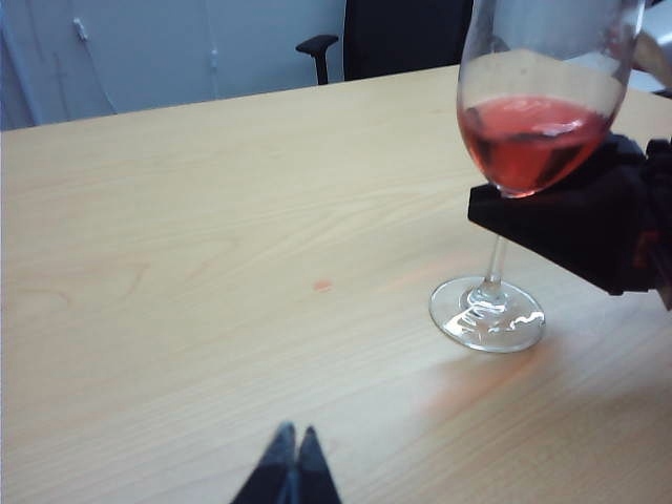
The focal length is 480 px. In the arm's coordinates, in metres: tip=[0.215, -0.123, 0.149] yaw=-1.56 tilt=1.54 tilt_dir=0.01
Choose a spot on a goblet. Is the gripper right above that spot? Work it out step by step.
Goblet: at (529, 137)
Spot straight below the gripper: below the picture
Error right in the picture ≈ 0.085 m
Error up in the picture ≈ 0.135 m
Picture right, in the arm's axes = (cos(yaw), sin(yaw)) = (cos(-1.56), sin(-1.56)) = (0.011, -1.000)
Picture up, in the arm's axes = (-sin(yaw), cos(yaw)) = (1.000, 0.011)
Move = error right * picture right + error up * picture up = 0.085 * (0.011, -1.000) + 0.135 * (1.000, 0.011) = (0.136, -0.084) m
Target = tip + move = (0.215, -0.123) + (0.136, -0.084) = (0.351, -0.207) m
Distance to move = sqrt(0.136^2 + (-0.084)^2) = 0.160 m
Lined up (within 0.02 m)? 0.160 >= 0.02, so no
